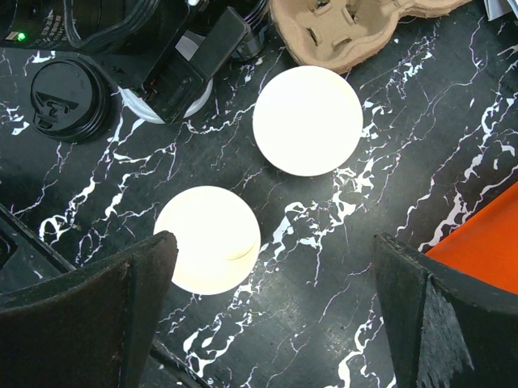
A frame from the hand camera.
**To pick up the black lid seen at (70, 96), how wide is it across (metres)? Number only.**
0.079

